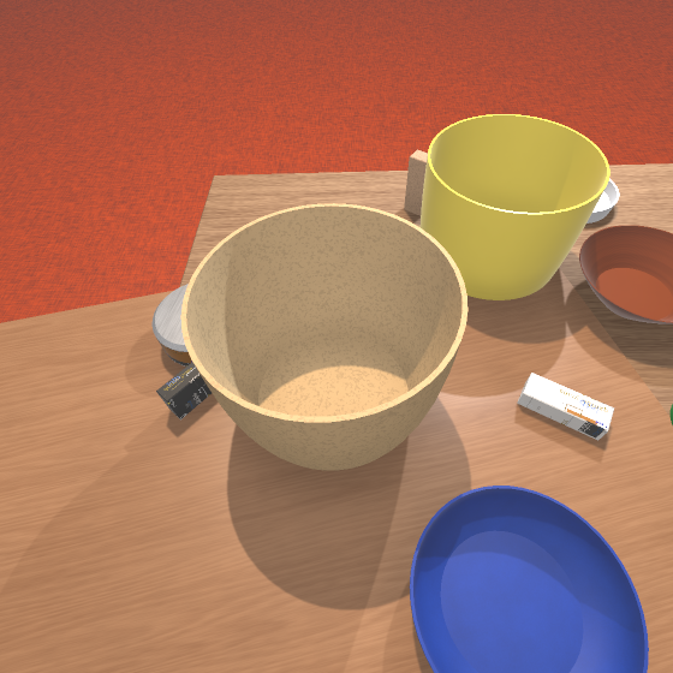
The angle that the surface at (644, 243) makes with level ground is 51 degrees.
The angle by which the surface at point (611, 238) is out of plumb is 38 degrees.
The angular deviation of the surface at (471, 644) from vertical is 90 degrees.
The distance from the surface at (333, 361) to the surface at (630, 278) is 0.316 metres.
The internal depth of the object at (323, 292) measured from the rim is 0.133 metres.
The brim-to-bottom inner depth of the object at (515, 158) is 0.109 metres.
